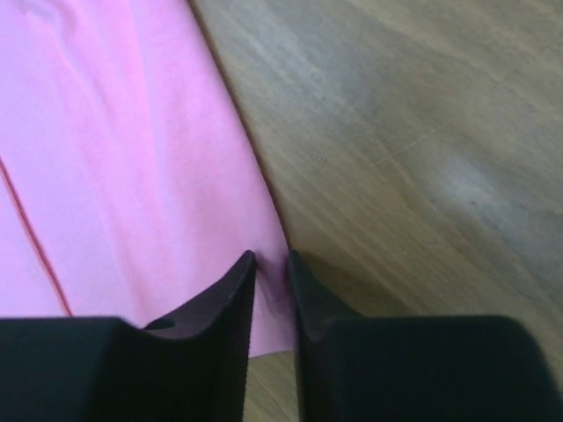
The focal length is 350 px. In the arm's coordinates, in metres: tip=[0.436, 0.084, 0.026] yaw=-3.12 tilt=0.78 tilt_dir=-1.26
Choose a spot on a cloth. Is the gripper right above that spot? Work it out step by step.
Cloth: pixel (134, 192)
Spot straight below the gripper: (274, 256)
Gap right in the image ≈ -0.072 m
Gap up in the image ≈ 0.028 m
Image right, in the arm's axes = (cos(yaw), sin(yaw)) = (cos(-3.12), sin(-3.12)) = (-1.000, -0.022)
Image up, in the arm's axes = (-sin(yaw), cos(yaw)) = (0.022, -1.000)
Move = gap right * image right + gap up * image up = -0.072 * (-1.000, -0.022) + 0.028 * (0.022, -1.000) = (0.073, -0.026) m
Goal = tip + move = (0.436, 0.084) + (0.073, -0.026) = (0.509, 0.058) m
Length of the move = sqrt(0.073^2 + (-0.026)^2) = 0.077 m
Lined up (within 0.02 m)? 0.077 >= 0.02, so no
